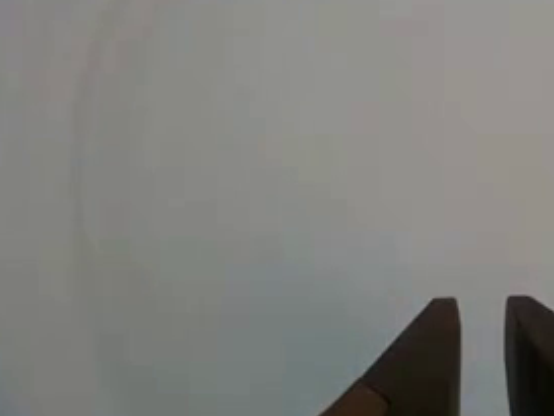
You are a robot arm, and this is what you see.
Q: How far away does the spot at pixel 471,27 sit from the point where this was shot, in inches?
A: Roughly 6.6 in from the viewpoint.
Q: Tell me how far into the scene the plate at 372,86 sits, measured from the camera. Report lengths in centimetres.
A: About 16.4 cm from the camera.
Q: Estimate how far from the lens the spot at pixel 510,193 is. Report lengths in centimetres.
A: Approximately 16.0 cm.
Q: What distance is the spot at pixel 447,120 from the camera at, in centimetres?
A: Around 16.4 cm.
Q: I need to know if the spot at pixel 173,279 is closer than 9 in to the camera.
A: Yes
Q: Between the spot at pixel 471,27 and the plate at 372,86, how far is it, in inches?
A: They're about 1.3 in apart.
